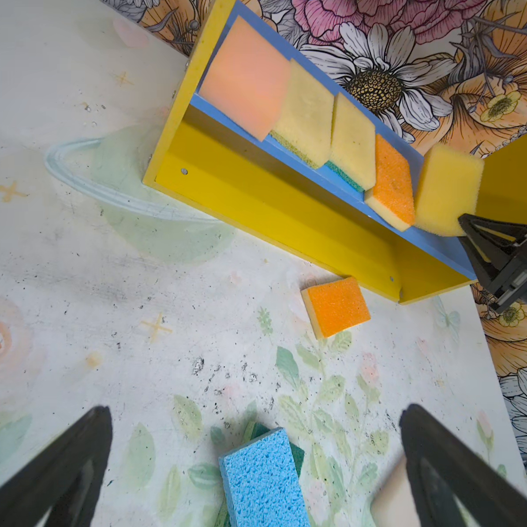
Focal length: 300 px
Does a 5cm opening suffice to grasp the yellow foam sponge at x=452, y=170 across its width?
nope

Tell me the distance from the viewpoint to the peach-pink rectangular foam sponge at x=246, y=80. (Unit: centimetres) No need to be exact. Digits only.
27

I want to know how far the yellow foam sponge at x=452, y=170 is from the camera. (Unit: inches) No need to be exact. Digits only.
16

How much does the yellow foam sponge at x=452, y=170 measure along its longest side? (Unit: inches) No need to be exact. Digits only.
4

